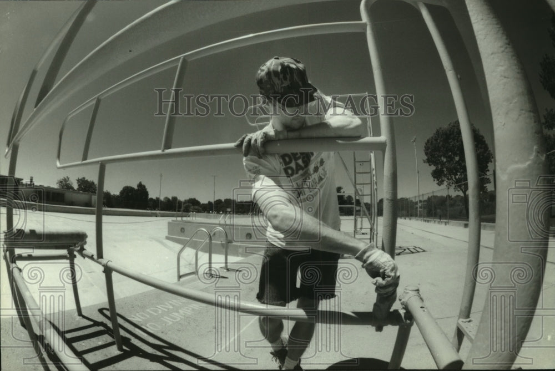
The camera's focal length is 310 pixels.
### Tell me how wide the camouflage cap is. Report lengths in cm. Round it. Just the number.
20

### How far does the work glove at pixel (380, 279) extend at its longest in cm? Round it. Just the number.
22

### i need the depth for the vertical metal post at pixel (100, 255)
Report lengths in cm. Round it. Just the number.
147

